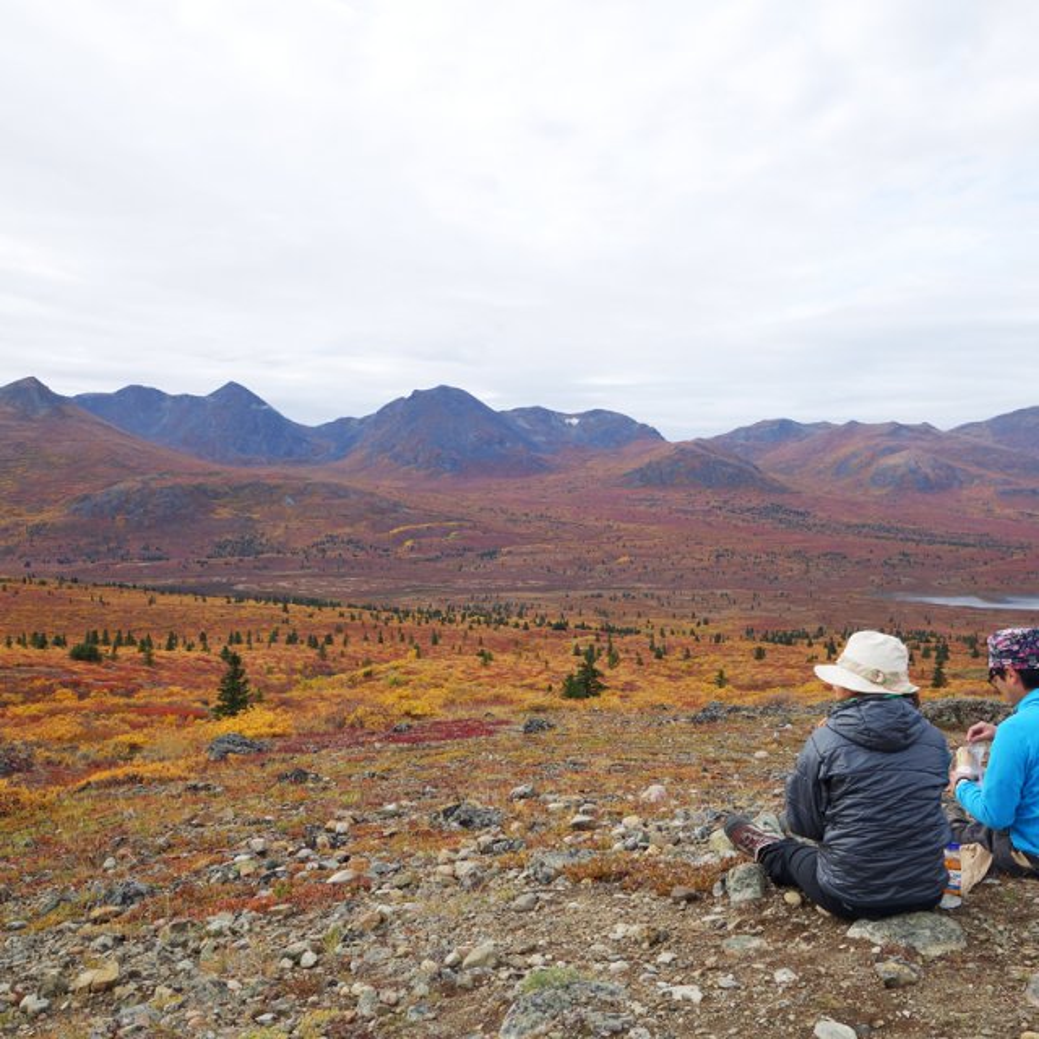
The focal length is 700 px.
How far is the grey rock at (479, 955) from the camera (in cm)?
598.8
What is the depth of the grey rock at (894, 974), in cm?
475.4
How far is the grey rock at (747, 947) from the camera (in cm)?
559.4
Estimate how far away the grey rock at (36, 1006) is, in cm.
631.2
